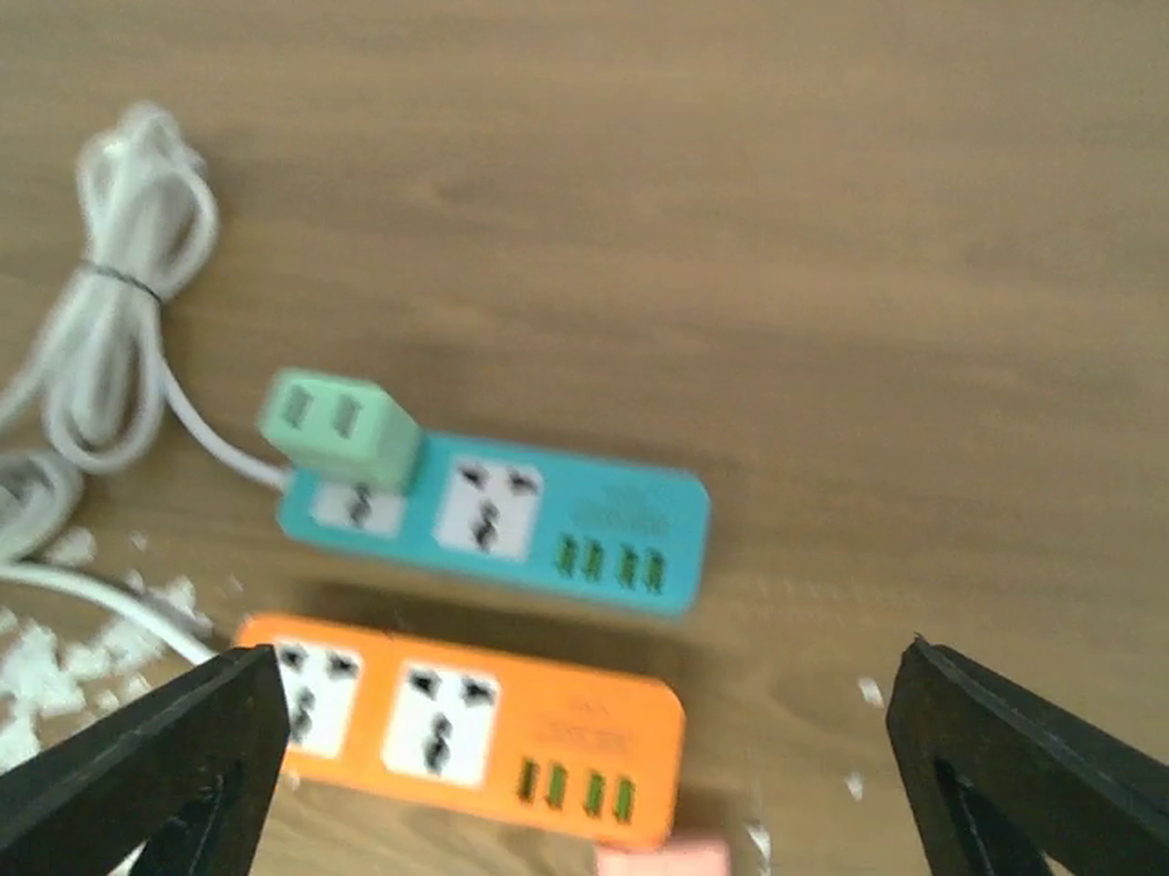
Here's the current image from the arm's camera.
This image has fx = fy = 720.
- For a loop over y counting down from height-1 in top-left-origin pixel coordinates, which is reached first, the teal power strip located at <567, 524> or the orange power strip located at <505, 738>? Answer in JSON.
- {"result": "the orange power strip"}
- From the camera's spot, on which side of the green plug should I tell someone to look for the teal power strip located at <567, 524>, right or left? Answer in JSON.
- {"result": "right"}
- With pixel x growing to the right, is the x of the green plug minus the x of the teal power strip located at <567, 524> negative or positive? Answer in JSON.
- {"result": "negative"}
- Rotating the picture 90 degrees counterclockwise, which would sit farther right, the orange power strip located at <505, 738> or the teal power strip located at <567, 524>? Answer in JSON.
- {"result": "the orange power strip"}
